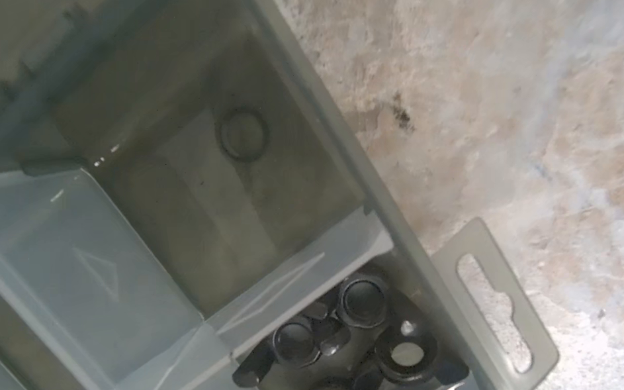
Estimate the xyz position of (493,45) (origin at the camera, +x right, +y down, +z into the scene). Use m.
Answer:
(0.053, -0.039, 0.132)

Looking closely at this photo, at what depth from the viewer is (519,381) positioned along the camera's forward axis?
5.67 inches

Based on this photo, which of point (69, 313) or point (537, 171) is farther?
point (537, 171)

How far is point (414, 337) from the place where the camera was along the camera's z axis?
0.471 ft

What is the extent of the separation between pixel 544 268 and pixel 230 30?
0.12 m

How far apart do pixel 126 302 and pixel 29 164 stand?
0.178 feet

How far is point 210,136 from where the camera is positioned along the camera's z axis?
0.14 metres

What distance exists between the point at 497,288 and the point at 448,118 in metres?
0.05

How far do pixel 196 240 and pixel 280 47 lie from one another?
0.203 ft

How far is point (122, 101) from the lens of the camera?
146 mm

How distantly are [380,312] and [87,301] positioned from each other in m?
0.08

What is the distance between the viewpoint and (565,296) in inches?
5.45

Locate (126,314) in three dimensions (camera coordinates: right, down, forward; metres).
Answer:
(-0.051, 0.032, 0.125)

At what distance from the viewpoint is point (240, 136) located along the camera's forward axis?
0.14 m

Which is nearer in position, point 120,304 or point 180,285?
point 120,304

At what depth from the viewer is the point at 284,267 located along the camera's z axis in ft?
0.47

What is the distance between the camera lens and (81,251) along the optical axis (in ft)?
0.42

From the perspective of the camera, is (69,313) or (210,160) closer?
(69,313)

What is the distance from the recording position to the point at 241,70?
5.51 inches

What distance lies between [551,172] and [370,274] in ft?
0.21

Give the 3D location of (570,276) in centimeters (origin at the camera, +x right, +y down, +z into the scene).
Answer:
(8.5, 2.5, 13.7)
